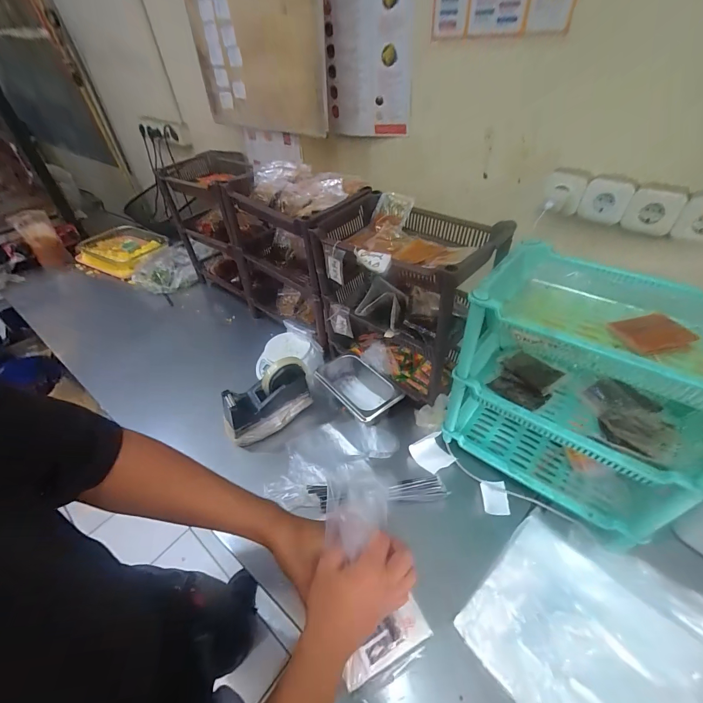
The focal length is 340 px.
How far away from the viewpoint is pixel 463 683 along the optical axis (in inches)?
15.39

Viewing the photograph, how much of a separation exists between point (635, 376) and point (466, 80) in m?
0.784

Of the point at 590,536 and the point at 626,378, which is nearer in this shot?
the point at 626,378

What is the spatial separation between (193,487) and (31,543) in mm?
259

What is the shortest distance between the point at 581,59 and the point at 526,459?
25.45 inches

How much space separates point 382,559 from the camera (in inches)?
14.56

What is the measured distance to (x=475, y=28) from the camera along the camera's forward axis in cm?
65.3

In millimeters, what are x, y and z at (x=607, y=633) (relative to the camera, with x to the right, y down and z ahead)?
(305, 337, 403)

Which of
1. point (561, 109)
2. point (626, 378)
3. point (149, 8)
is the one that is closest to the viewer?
point (626, 378)

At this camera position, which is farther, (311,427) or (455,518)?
(311,427)

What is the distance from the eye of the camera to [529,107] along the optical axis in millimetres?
660

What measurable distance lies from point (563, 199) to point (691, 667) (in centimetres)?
73.1

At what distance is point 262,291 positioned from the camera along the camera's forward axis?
44.11 inches

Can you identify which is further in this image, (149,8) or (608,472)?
(149,8)

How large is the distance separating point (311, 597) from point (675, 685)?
0.410 meters

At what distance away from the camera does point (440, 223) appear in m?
0.607

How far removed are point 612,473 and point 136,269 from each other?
1.355 metres

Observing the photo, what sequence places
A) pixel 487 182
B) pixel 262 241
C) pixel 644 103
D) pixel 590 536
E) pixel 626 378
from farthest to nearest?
pixel 262 241
pixel 487 182
pixel 644 103
pixel 590 536
pixel 626 378

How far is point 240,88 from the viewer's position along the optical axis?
1.299 metres

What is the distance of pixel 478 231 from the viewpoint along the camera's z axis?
1.810ft

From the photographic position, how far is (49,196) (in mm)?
1389

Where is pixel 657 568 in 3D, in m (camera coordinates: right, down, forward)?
(0.411, 0.291, 0.452)

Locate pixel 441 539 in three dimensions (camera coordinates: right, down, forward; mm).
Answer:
(136, 284, 510)
